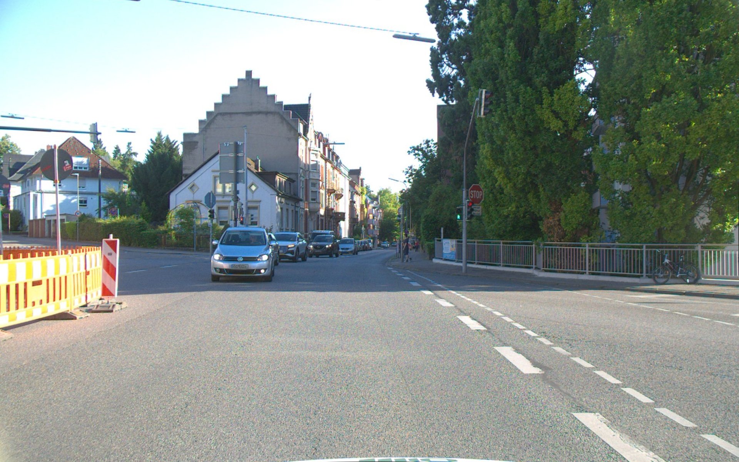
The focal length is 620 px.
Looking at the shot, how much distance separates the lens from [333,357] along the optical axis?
7388mm

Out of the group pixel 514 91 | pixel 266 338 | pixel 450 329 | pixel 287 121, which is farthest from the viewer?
pixel 287 121

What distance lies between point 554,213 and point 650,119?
591cm

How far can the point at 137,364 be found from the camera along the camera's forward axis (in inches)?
269

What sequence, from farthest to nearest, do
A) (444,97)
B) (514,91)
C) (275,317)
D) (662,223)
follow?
(444,97), (514,91), (662,223), (275,317)

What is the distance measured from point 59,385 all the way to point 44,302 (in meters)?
4.36

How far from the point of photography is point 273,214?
62593 mm

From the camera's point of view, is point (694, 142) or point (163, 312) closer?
point (163, 312)

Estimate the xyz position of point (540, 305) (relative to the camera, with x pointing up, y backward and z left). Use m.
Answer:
(-1.56, -13.01, -3.46)

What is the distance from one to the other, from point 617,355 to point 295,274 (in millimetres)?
15581

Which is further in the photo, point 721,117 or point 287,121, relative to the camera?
point 287,121

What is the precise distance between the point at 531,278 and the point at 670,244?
16.6 feet

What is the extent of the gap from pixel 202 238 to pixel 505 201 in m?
27.8

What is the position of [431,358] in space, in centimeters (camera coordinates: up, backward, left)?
(-148, -737, -66)

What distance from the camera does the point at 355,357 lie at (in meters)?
7.37

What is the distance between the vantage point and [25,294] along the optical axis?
9.24 metres

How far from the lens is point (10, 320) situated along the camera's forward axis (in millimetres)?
8864

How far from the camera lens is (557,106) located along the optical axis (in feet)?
73.9

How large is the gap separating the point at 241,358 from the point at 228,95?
235ft

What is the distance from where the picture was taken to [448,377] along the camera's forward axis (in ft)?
21.2

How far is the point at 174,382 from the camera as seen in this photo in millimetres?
6191

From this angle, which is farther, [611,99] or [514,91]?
[514,91]

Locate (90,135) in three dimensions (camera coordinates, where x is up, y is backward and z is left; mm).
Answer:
(4100, -29267, 13415)
